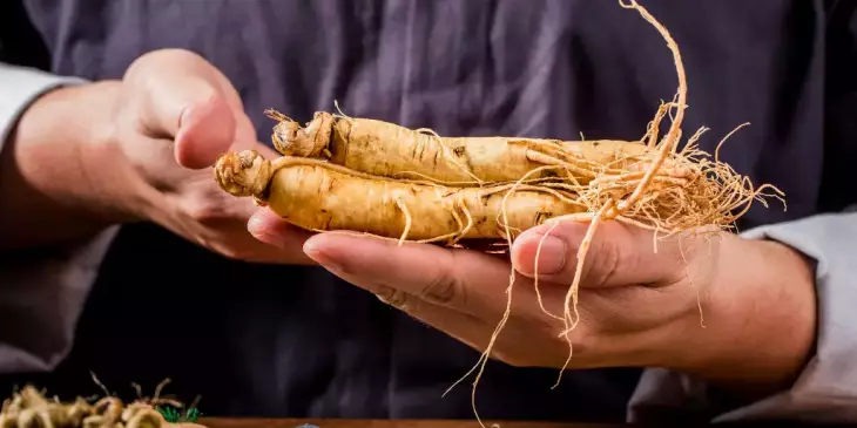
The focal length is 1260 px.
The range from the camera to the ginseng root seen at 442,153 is 17.7 in.
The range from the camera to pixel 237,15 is 21.5 in.
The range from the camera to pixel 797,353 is 19.5 in.
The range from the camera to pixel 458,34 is 20.9 in.
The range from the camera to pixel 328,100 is 21.4 in.
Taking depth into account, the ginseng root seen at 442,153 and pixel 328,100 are 4.3 in apart.
